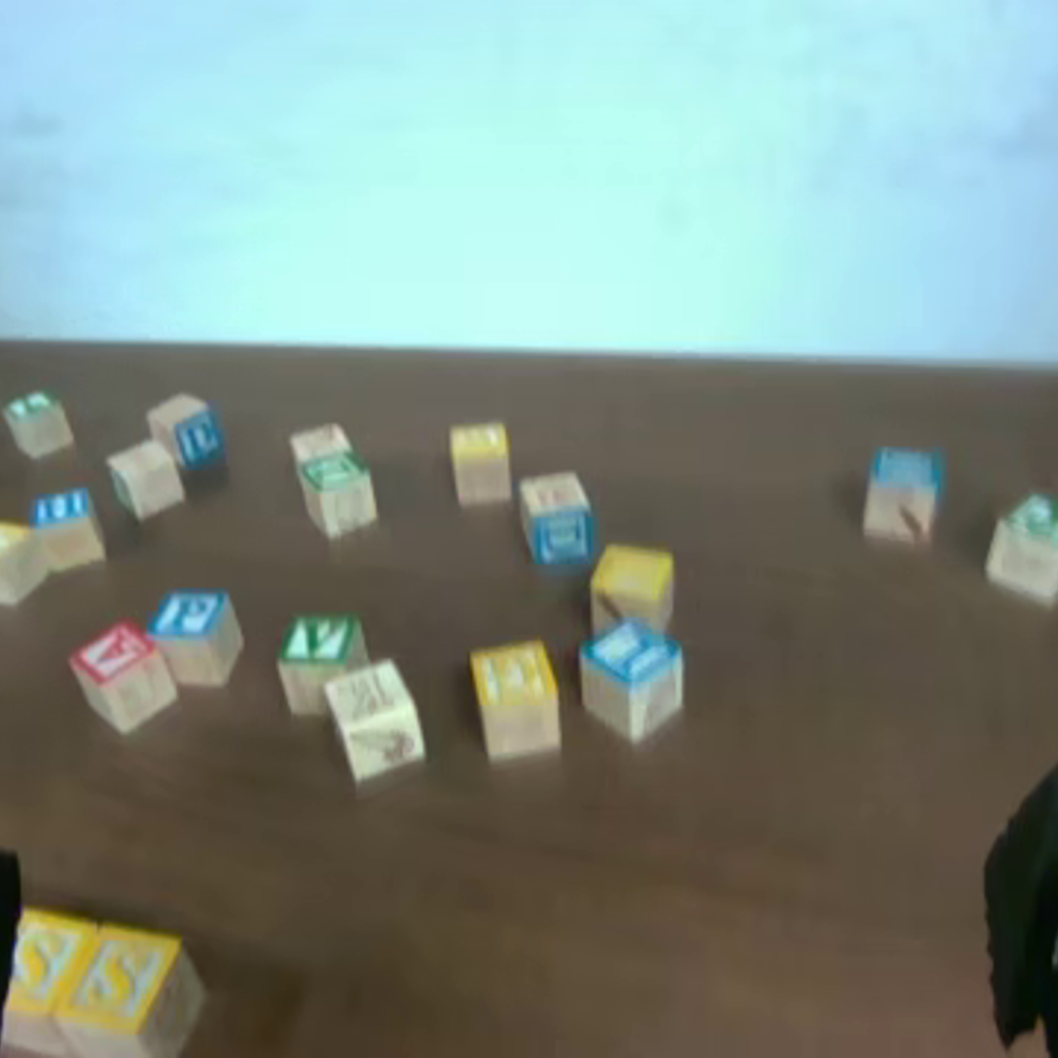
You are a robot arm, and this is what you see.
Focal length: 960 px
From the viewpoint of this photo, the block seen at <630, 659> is 383 mm away.
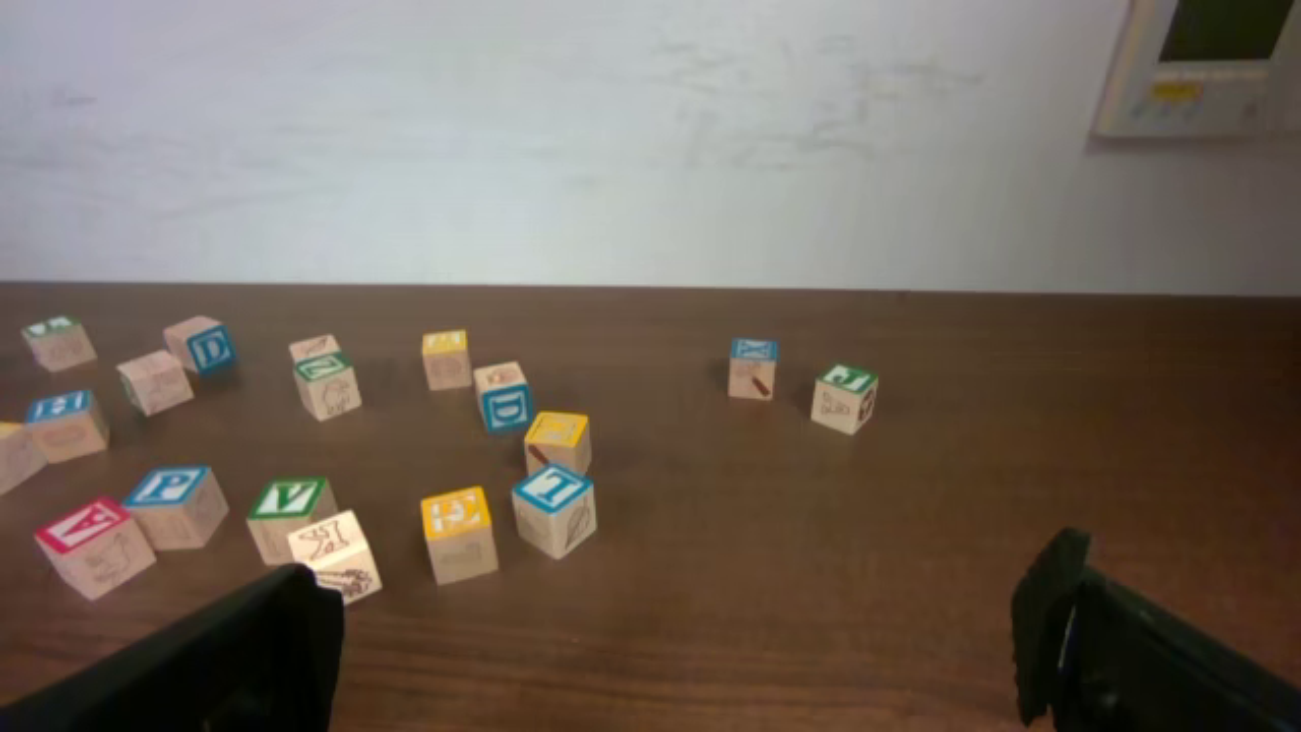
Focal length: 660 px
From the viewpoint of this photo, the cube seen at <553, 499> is 327 mm away.
